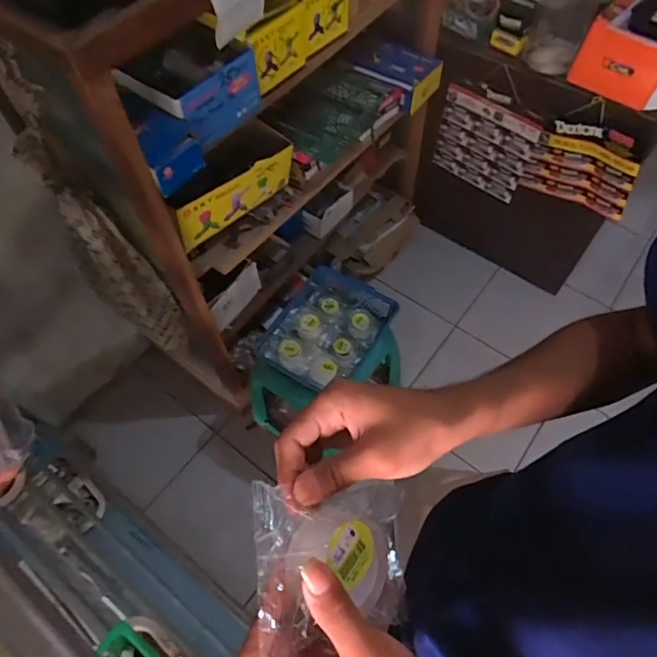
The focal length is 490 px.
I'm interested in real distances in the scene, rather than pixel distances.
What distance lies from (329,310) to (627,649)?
1.053 meters

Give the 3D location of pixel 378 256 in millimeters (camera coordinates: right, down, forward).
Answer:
(196, -283, 1934)

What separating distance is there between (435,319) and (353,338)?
814 mm

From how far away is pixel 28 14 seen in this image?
63.1 cm

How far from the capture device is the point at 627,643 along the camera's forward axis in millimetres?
236

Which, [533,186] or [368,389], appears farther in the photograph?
[533,186]

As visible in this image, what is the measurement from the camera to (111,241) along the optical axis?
39.87 inches

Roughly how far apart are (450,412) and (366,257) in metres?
1.631

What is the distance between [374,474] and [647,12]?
139.7cm

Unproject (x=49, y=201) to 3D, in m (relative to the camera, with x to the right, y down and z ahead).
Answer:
(-0.647, -0.293, 1.146)

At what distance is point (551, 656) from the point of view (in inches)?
11.13

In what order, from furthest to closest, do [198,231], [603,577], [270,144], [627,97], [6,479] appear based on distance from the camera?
[627,97]
[270,144]
[198,231]
[6,479]
[603,577]

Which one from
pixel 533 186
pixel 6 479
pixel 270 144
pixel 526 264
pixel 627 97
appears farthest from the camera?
pixel 526 264

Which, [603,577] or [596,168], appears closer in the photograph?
[603,577]

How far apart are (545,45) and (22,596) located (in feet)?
5.218

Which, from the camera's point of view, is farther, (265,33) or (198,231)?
(198,231)

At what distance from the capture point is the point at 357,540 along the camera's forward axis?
29.8 cm

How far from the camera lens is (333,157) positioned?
4.108 ft

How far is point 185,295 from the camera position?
45.54 inches

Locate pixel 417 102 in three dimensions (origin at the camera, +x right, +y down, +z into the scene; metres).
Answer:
(0.266, -0.672, 1.474)

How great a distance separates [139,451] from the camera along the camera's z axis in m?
1.761

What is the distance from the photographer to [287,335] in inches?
47.44

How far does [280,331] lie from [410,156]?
963mm
